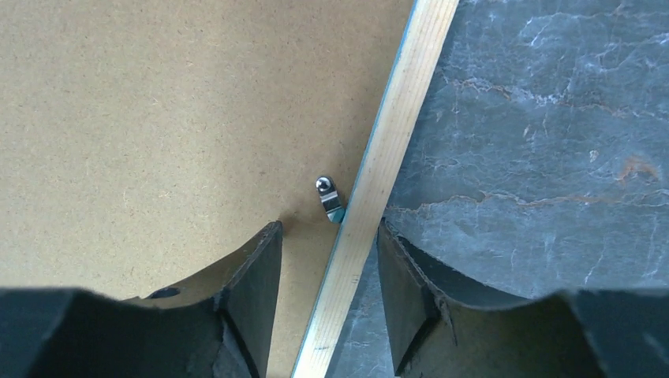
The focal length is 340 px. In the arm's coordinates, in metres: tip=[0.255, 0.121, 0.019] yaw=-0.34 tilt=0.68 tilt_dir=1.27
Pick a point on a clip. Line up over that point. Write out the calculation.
Clip: pixel (328, 196)
Going straight down, the gripper lands at: (329, 222)
Gap right in the picture ≈ 0.000 m
Gap up in the picture ≈ 0.013 m
Picture right, in the arm's axes = (cos(yaw), sin(yaw)) = (cos(-0.34), sin(-0.34)) = (0.943, -0.333)
Picture up, in the arm's axes = (-sin(yaw), cos(yaw)) = (0.333, 0.943)
Move = gap right × picture right + gap up × picture up = 0.000 × (0.943, -0.333) + 0.013 × (0.333, 0.943) = (0.004, 0.012) m
New position = tip + move = (0.255, 0.121) + (0.004, 0.012) = (0.259, 0.133) m
Length of the move = √(0.004² + 0.012²) = 0.013 m
Lined up to begin with (within 0.02 m)? 0.013 < 0.02, so yes
